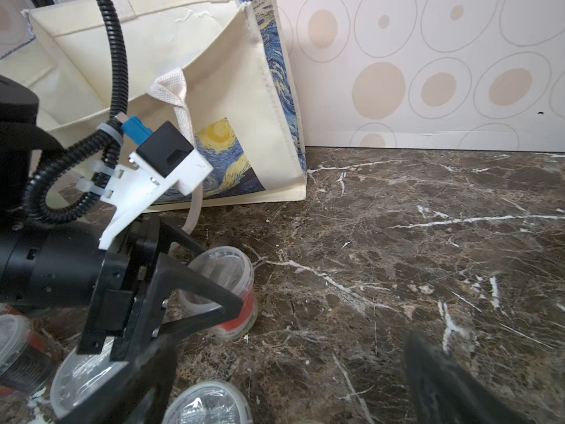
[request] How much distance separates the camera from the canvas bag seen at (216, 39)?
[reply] Looks like 213 millimeters.
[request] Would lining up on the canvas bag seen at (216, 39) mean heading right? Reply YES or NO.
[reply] NO
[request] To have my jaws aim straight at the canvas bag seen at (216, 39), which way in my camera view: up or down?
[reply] In the picture, up.
